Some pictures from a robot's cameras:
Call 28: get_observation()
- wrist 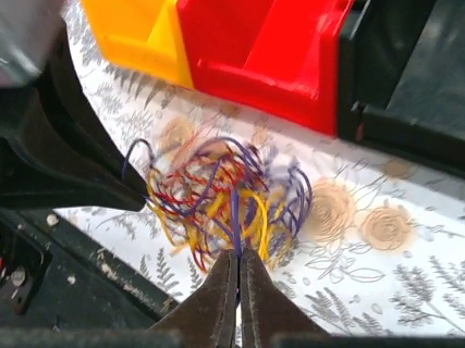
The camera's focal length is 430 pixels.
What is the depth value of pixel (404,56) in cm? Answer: Approximately 26.6 centimeters.
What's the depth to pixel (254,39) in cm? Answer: It's about 34.0 centimeters away.
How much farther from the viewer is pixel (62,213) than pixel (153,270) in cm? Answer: It's 7.8 centimeters farther away.
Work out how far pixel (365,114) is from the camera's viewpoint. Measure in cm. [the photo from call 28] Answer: Its depth is about 23.4 centimeters.
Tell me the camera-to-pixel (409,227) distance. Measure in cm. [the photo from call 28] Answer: Somewhere near 24.8 centimeters.
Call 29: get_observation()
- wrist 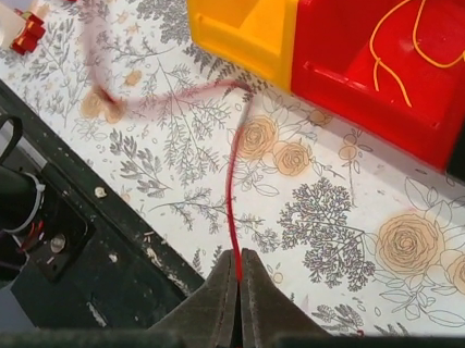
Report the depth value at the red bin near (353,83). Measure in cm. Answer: It's 27.0 centimeters away.
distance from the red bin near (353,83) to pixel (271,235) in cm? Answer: approx 12.0 centimeters
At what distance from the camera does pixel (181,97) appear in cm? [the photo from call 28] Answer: Around 37.6 centimeters.
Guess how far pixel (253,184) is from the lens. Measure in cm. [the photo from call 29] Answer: Somewhere near 33.6 centimeters.
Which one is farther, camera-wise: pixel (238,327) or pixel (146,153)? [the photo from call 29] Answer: Pixel (146,153), I'd say.
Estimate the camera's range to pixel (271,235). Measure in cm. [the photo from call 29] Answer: It's about 31.3 centimeters away.
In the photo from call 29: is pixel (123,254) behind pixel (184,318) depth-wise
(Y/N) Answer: Y
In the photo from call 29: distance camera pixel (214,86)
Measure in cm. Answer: Roughly 39.4 centimeters.
